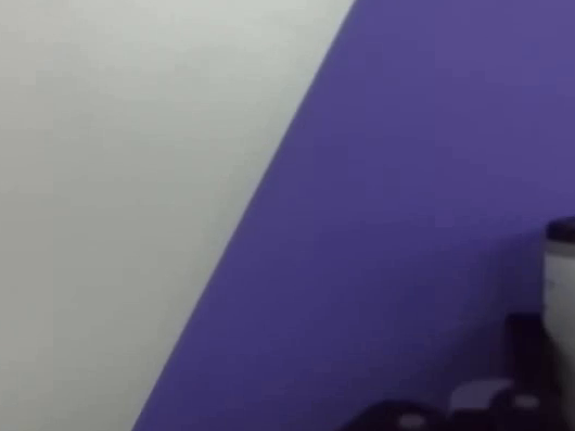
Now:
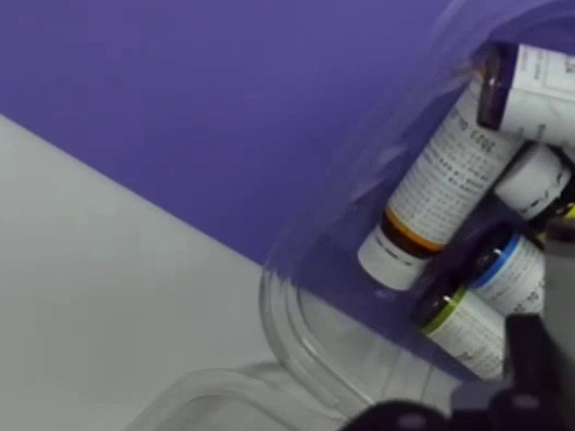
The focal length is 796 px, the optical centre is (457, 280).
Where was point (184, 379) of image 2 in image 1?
out of view
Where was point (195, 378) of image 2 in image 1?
out of view
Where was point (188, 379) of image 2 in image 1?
out of view
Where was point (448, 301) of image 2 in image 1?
out of view
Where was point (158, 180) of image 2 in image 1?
out of view
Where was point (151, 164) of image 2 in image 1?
out of view
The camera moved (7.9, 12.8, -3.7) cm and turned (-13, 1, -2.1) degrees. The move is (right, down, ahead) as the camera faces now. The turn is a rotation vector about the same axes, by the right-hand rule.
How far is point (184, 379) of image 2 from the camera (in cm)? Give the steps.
Same point in image 1: out of view, so can't triangulate
Estimated depth ≈ 30.1 cm
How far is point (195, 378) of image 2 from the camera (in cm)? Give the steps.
Same point in image 1: out of view, so can't triangulate
Estimated depth ≈ 30.1 cm
